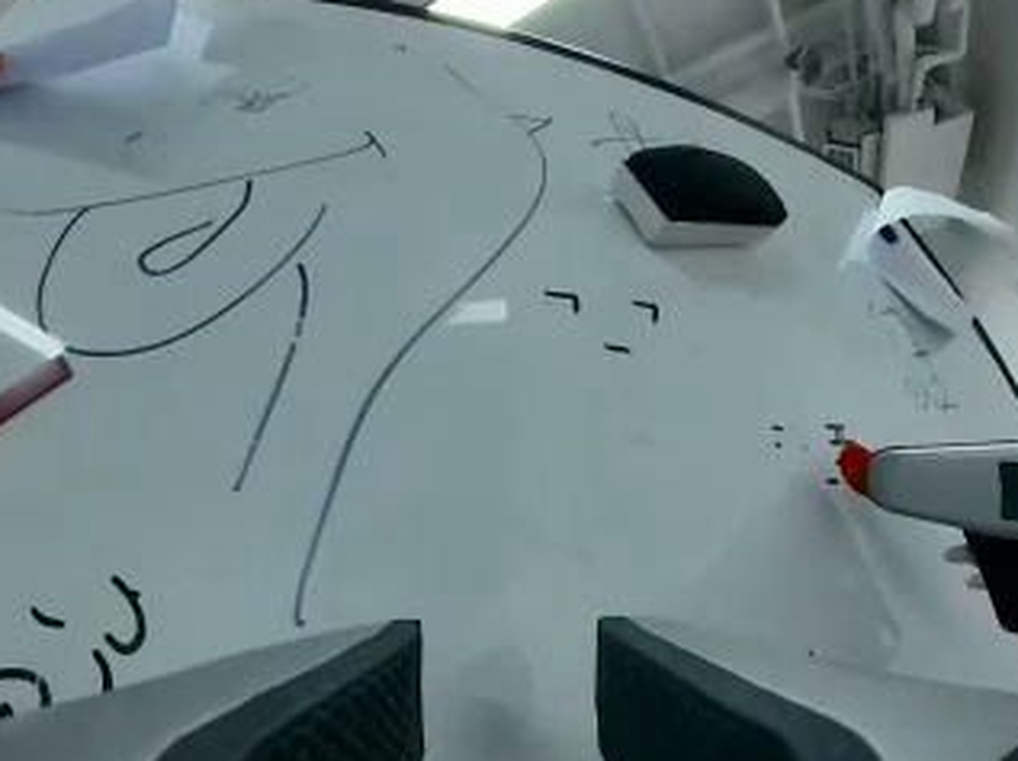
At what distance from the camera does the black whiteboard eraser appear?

around 244 mm

